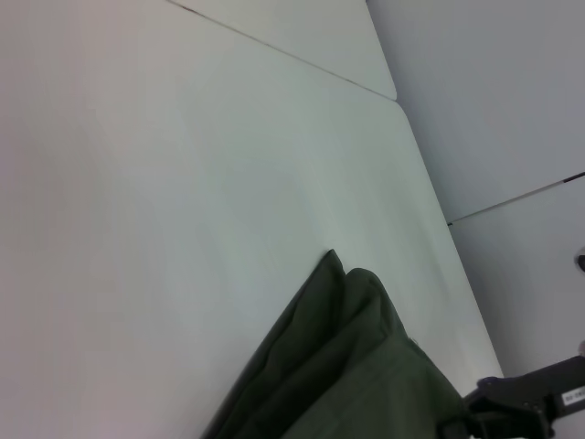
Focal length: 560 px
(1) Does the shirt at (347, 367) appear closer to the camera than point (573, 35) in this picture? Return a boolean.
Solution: true
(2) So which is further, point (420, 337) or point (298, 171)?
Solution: point (420, 337)
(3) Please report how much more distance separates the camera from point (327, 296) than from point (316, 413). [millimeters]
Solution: about 98 mm
